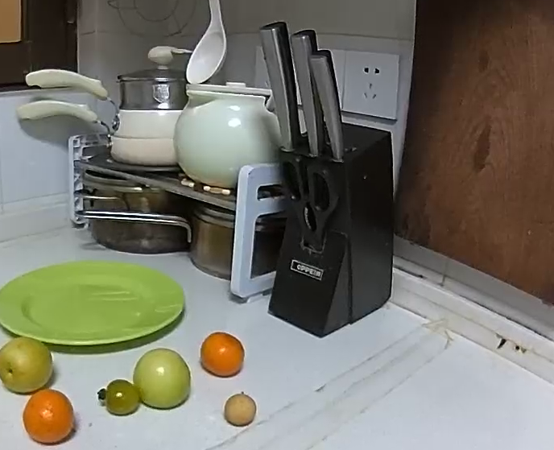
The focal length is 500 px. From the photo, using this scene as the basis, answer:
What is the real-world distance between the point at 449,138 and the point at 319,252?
22.4cm

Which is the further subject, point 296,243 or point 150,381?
point 296,243

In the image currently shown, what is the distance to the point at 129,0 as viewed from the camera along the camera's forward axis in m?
0.780

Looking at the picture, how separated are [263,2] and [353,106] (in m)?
0.232

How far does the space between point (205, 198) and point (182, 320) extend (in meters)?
0.152

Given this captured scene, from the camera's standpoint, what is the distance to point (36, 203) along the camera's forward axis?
0.780m

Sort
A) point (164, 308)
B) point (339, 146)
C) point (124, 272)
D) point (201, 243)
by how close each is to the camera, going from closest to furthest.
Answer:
point (339, 146)
point (164, 308)
point (124, 272)
point (201, 243)

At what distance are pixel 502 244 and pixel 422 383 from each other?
19.7cm

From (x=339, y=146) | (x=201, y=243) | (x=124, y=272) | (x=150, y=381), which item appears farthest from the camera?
(x=201, y=243)

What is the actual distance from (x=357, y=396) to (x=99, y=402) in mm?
238

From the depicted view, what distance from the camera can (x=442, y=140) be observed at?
0.591 m

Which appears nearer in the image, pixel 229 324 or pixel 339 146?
pixel 339 146

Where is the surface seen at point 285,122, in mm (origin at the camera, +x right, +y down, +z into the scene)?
(12, -107, 517)

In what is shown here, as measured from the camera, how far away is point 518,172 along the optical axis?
1.751 ft

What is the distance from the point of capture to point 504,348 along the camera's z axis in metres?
0.579

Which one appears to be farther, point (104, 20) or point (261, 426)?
point (104, 20)

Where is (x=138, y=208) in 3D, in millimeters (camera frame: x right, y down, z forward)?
(-201, -27, 710)

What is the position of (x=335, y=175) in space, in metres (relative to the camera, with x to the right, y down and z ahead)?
(0.059, -0.051, 0.493)

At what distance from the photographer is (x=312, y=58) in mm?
436

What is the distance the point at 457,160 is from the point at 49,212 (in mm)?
644

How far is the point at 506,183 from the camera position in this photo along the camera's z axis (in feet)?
1.789

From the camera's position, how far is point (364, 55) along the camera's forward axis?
664mm

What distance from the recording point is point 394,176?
2.121 feet
